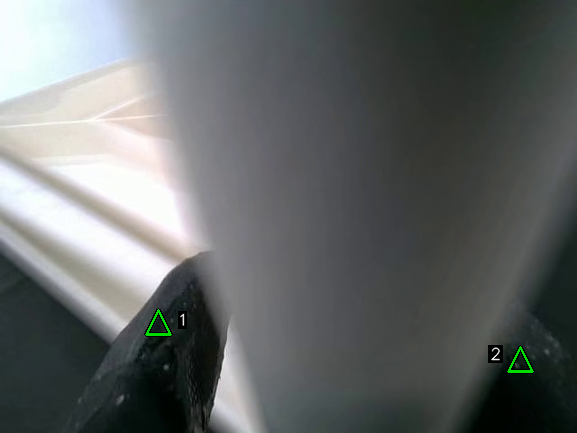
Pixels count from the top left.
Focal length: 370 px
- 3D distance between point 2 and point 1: 63 millimetres.
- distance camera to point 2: 63 millimetres.
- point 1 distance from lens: 63 millimetres.
